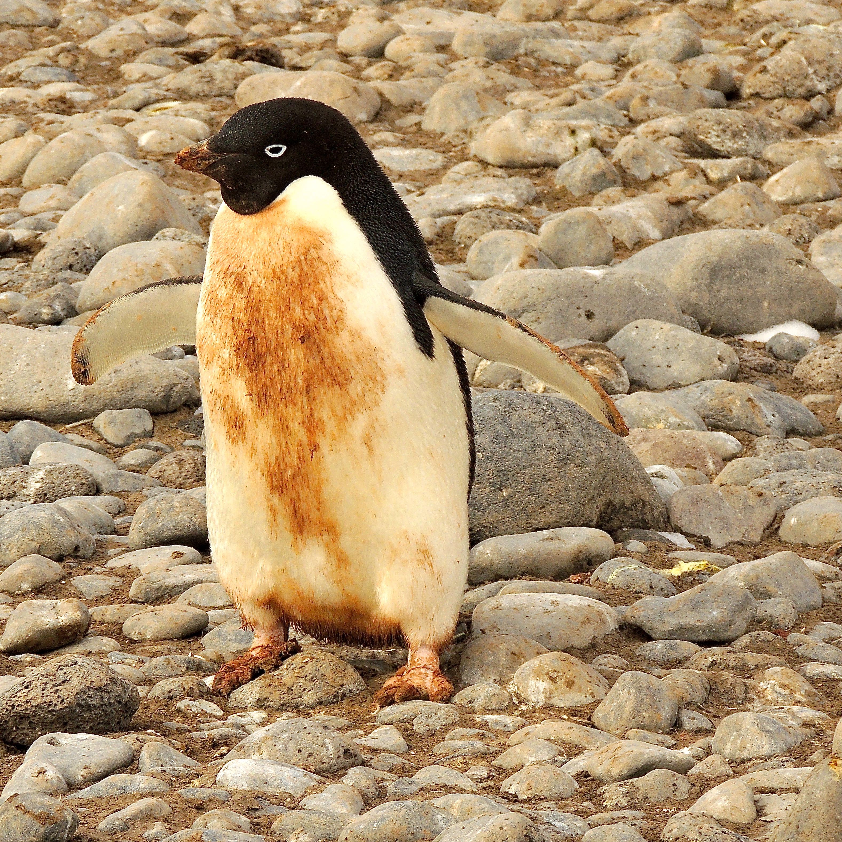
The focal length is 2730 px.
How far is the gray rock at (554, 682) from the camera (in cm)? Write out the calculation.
Endpoints: (513, 678), (609, 686)
Real size ≈ 25.1 cm
Apparent size = √((609 − 513)² + (686 − 678)²) = 96 px
Distance = focal length × real size ÷ apparent size = 2730 × 25.1 ÷ 96 = 713.8 cm
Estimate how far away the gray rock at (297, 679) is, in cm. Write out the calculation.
Endpoints: (228, 704), (363, 678)
Real size ≈ 36.7 cm
Apparent size = √((363 − 228)² + (704 − 678)²) = 137 px
Distance = focal length × real size ÷ apparent size = 2730 × 36.7 ÷ 137 = 731.3 cm
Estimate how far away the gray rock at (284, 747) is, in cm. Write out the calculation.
Endpoints: (232, 747), (361, 763)
Real size ≈ 29.8 cm
Apparent size = √((361 − 232)² + (763 − 747)²) = 130 px
Distance = focal length × real size ÷ apparent size = 2730 × 29.8 ÷ 130 = 625.8 cm
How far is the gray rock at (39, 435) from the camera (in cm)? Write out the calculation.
Endpoints: (21, 460), (67, 438)
Real size ≈ 22.1 cm
Apparent size = √((67 − 21)² + (460 − 438)²) = 51 px
Distance = focal length × real size ÷ apparent size = 2730 × 22.1 ÷ 51 = 1183.0 cm
